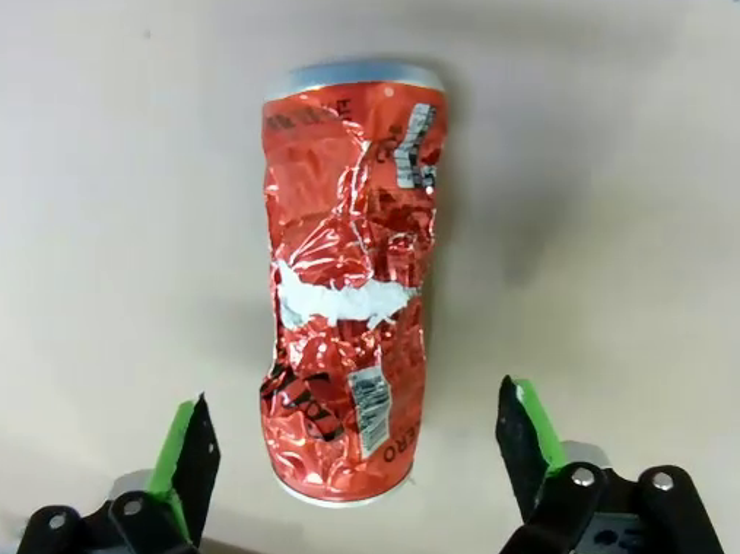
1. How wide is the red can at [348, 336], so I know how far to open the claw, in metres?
Best guess: 0.043 metres.
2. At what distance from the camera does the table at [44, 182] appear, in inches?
Maybe 7.8 inches.
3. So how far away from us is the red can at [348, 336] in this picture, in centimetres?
14.5 centimetres.
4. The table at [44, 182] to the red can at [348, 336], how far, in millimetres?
The distance is about 148 millimetres.
